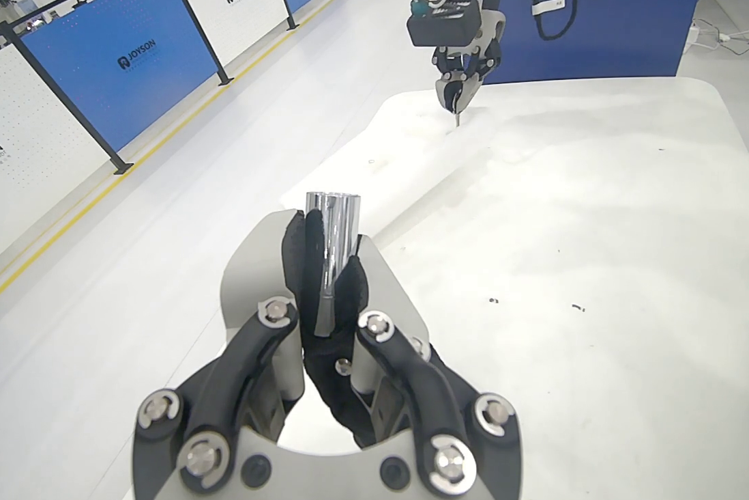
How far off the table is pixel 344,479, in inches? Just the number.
11.1
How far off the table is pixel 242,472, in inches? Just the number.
11.3
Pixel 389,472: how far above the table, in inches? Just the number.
10.9
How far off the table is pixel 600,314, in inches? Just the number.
0.0
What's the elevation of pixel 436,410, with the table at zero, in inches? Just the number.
10.8
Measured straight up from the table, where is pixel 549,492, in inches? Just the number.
0.0
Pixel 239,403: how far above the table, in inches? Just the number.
11.2
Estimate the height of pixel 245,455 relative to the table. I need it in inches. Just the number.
11.3
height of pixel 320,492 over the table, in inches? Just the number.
11.2
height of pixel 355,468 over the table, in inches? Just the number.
11.1
